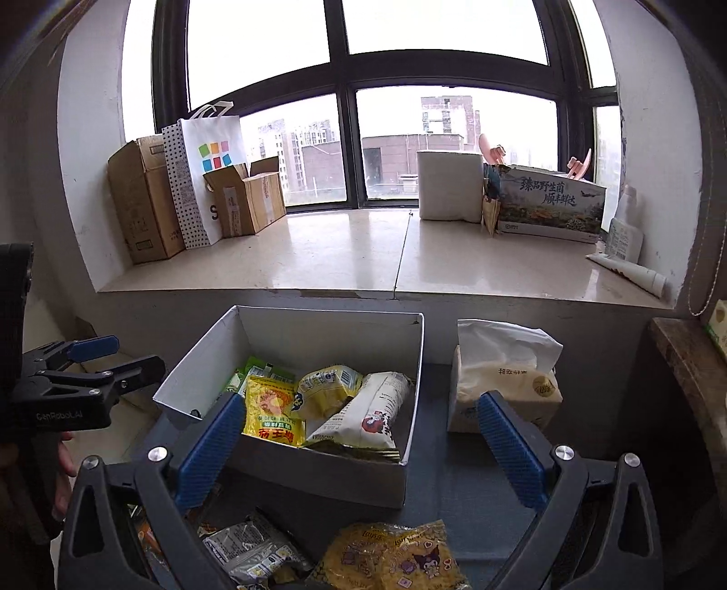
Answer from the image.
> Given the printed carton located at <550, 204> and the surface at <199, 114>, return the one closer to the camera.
That would be the printed carton located at <550, 204>.
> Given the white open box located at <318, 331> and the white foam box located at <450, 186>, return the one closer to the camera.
That would be the white open box.
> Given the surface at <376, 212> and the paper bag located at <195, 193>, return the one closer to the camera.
That would be the paper bag located at <195, 193>.
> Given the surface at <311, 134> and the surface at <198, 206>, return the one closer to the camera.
That would be the surface at <198, 206>.
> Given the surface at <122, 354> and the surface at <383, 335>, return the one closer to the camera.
That would be the surface at <383, 335>.
